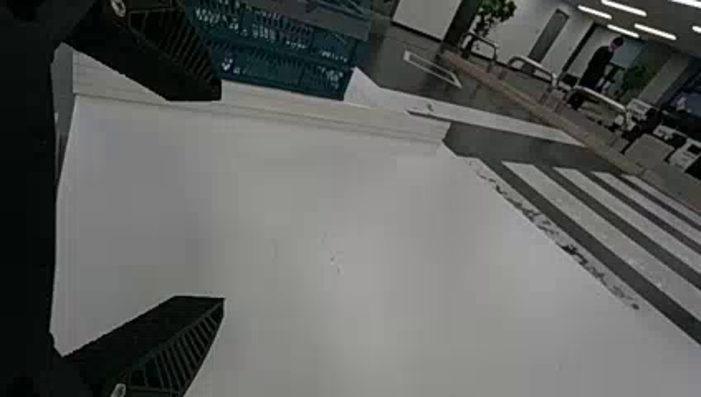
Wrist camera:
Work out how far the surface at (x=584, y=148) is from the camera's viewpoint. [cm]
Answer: 564.4 centimeters.
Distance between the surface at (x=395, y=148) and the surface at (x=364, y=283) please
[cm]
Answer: 34.6 centimeters.
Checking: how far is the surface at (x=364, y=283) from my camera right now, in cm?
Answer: 32.6 centimeters.
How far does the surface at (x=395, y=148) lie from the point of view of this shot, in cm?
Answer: 62.5 centimeters.
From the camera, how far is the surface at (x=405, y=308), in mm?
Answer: 319 millimeters.
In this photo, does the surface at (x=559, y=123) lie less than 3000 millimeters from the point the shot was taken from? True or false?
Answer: False.
